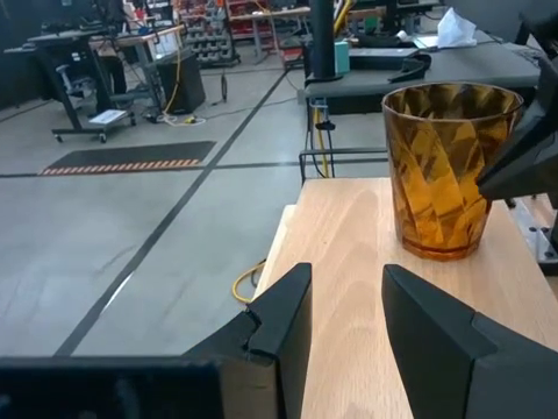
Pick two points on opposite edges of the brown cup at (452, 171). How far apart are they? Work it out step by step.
Real span ≈ 13.1 cm
Opposite edges: (452, 84), (452, 258)
Apparent span = 258 − 84 = 174 px
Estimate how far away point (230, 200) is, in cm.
240.8
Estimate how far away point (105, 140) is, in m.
3.602
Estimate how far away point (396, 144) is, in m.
0.253
